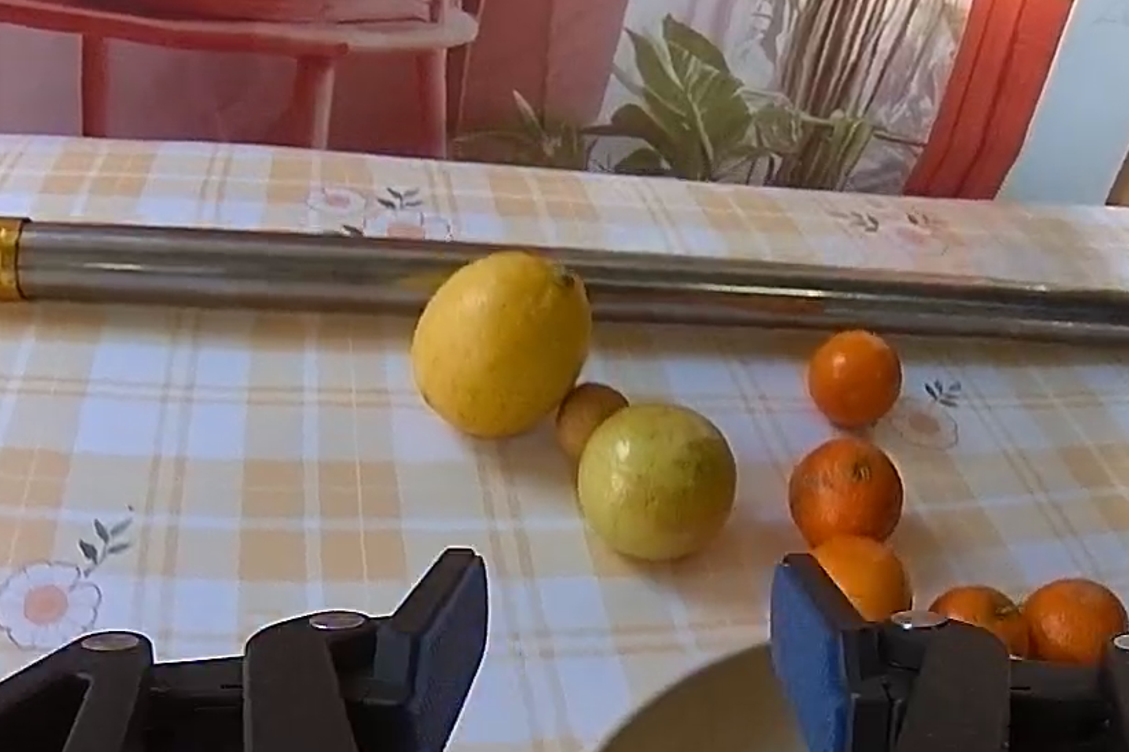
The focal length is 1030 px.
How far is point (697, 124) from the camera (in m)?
0.844
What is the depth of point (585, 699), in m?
0.269
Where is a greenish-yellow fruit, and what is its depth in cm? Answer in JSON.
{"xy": [501, 340], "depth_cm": 31.2}
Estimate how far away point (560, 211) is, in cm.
48.4
